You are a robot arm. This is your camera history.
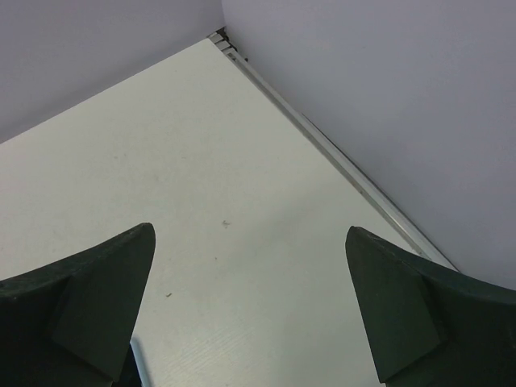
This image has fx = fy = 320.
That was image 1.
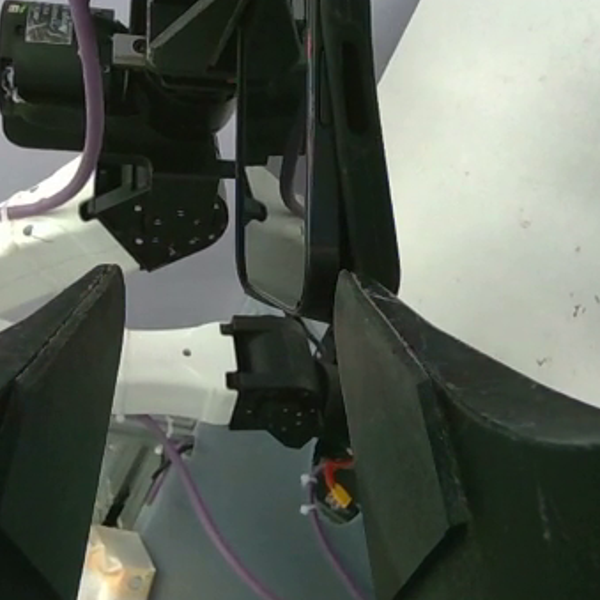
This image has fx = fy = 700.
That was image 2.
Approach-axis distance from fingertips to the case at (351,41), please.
4.1 cm
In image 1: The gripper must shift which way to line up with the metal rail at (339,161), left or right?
Right
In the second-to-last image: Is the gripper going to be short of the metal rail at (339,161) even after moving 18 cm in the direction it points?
Yes
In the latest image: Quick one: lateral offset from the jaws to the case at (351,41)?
2.6 cm to the right
